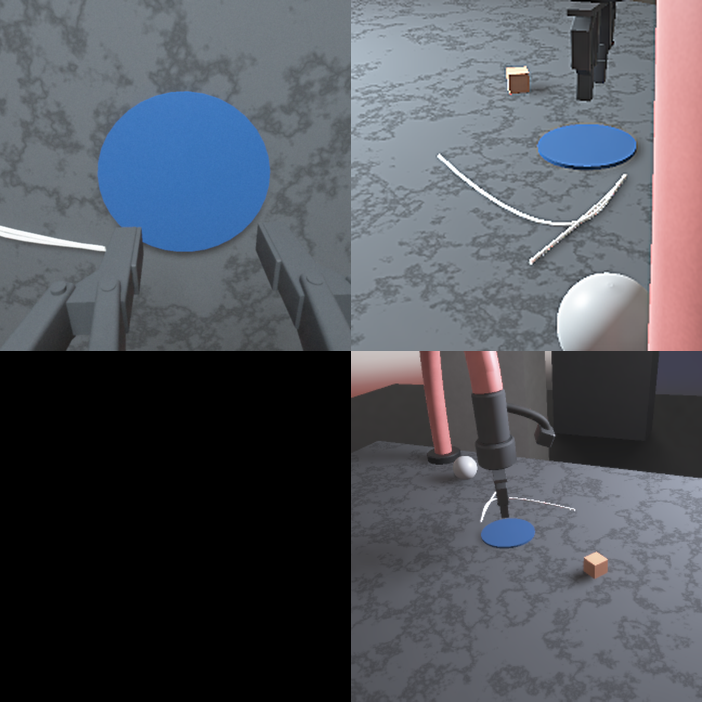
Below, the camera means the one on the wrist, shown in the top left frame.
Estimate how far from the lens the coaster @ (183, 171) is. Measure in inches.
Approximately 6.9 inches.

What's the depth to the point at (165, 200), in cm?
Around 18.2 centimeters.

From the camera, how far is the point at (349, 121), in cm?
Estimated at 16.6 centimeters.

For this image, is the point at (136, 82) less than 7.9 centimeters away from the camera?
no

